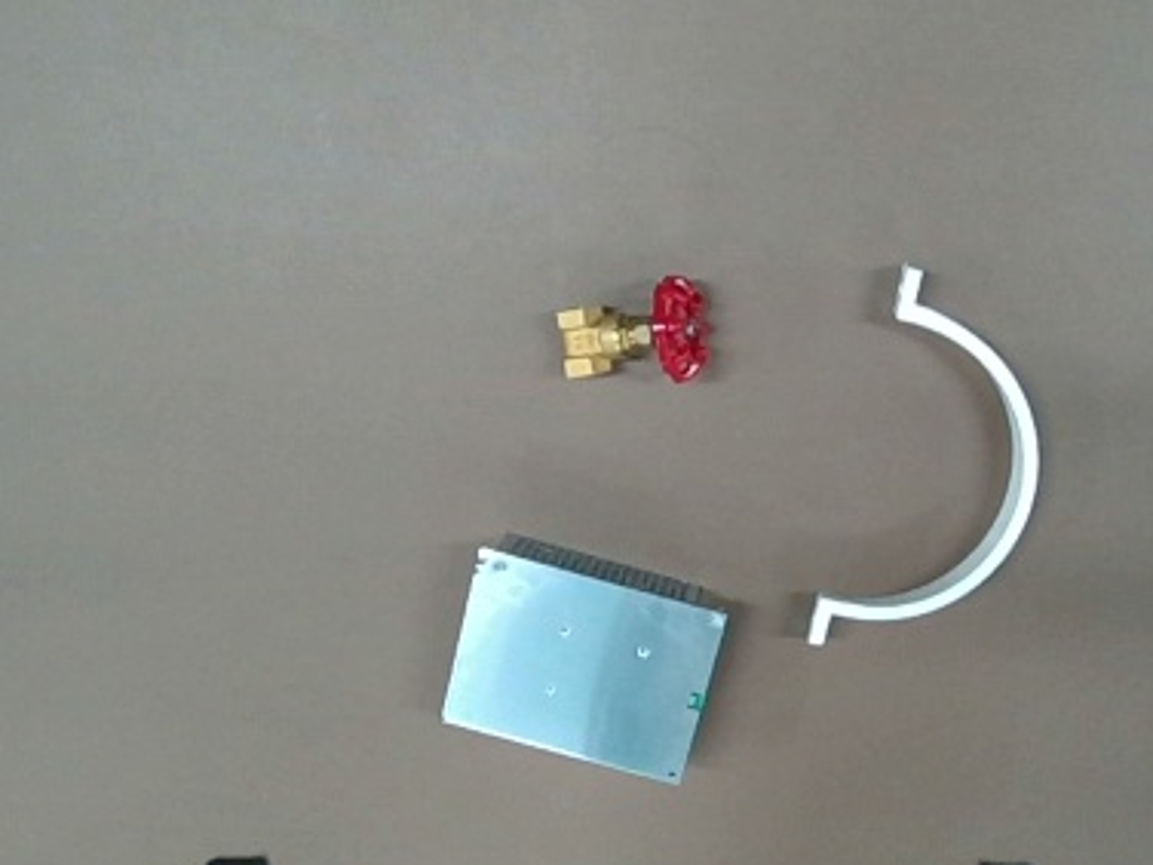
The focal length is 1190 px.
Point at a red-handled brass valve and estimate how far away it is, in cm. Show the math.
Pixel: (602, 335)
Edges: (562, 329), (709, 329)
Span in pixels = 709 − 562 = 147 px
Physical span ≈ 7.4 cm
Distance = focal length × physical span / span in pixels = 1190 × 7.4 / 147 = 59.9 cm
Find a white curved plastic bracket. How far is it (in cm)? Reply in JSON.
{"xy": [1025, 443], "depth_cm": 59.1}
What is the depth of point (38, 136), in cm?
61.0
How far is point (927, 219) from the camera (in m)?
0.595
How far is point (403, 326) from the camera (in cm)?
62.0
